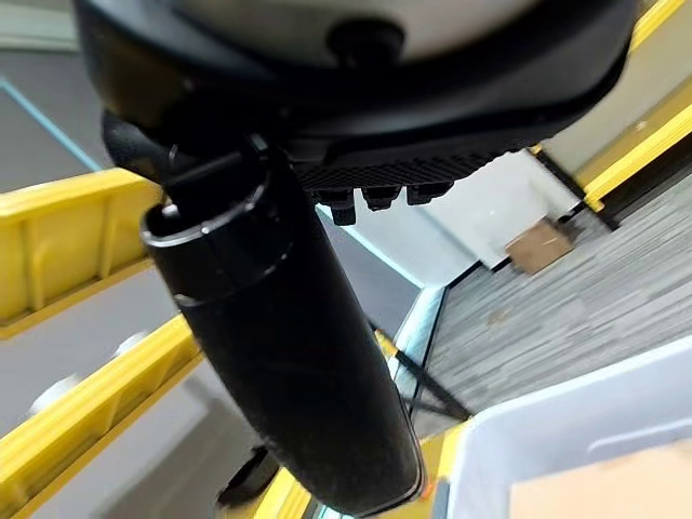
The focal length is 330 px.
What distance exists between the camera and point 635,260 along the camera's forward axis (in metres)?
1.172

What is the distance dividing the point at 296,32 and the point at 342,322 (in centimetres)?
5.1

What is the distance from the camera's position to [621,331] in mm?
1016

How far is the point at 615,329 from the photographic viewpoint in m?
1.039

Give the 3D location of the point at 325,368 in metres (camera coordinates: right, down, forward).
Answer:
(-0.004, 0.021, 0.068)

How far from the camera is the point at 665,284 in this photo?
1.003 metres

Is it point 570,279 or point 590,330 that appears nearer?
point 590,330

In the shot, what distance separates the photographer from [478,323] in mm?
1729

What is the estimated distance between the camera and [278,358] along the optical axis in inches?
2.57

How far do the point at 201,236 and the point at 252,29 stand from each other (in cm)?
3.2

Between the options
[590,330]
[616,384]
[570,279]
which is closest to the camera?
[616,384]

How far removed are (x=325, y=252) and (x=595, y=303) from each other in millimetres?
1437

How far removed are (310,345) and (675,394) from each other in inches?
18.07

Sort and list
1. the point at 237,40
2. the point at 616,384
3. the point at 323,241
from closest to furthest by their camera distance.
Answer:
the point at 237,40
the point at 323,241
the point at 616,384

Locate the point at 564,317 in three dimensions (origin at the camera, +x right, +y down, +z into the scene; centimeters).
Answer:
(83.6, 19.1, 125.1)

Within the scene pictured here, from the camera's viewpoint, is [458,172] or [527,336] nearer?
[458,172]

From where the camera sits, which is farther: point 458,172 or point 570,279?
point 570,279

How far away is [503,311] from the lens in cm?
161.2

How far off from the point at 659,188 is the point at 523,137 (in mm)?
1805

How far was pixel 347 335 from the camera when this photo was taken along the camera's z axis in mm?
71

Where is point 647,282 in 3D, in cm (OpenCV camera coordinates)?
(98.0, 5.1, 106.3)

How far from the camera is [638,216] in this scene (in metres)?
1.320

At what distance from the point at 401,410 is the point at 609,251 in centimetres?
161.5
